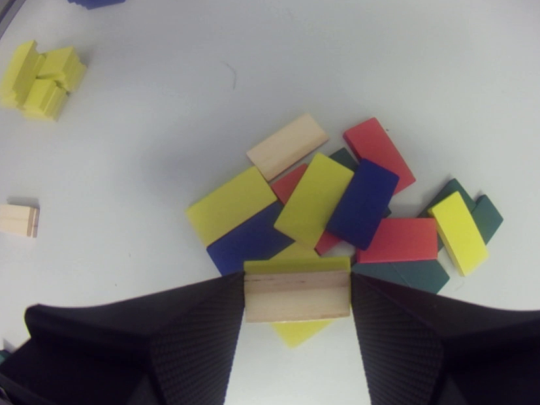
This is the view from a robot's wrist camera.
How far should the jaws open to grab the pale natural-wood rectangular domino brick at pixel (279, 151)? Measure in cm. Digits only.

1.9

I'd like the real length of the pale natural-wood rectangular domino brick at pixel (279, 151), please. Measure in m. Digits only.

0.039

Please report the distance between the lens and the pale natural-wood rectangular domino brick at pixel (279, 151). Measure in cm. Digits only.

15.0

